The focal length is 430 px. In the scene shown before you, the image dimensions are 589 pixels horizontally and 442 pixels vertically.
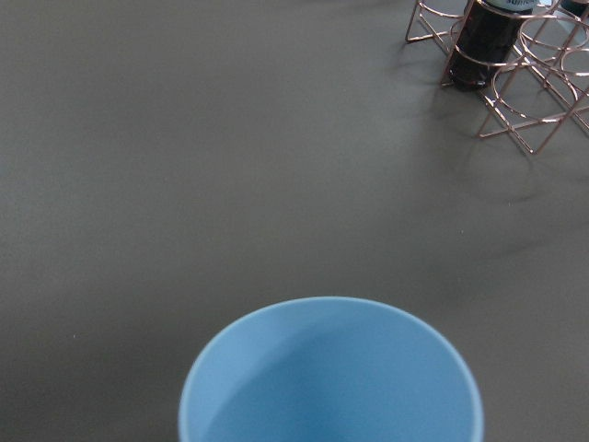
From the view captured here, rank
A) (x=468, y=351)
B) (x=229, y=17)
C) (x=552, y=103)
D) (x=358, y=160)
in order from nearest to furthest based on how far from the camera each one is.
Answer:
(x=468, y=351)
(x=358, y=160)
(x=552, y=103)
(x=229, y=17)

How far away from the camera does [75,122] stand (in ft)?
1.485

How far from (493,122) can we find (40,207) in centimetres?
47.6

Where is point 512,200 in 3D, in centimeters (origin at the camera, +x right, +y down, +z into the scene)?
(21.8, -2.3, 43.0)

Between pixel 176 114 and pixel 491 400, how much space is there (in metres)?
0.407

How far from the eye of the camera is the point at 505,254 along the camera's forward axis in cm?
40.0

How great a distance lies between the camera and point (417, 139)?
1.522 ft

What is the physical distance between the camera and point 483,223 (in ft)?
1.363

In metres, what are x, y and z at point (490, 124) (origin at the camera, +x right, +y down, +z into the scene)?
(0.218, -0.111, 0.479)

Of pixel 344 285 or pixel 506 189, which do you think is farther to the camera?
pixel 506 189

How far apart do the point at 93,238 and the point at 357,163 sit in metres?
0.264

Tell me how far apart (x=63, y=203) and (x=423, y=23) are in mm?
483

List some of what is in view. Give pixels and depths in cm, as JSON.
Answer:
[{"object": "copper rack", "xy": [520, 87], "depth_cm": 50.8}]

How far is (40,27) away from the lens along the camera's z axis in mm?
530

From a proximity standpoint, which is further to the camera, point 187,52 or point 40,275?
point 187,52

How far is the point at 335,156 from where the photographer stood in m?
0.449

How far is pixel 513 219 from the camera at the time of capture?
0.419 meters

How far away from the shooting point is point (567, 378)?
349mm
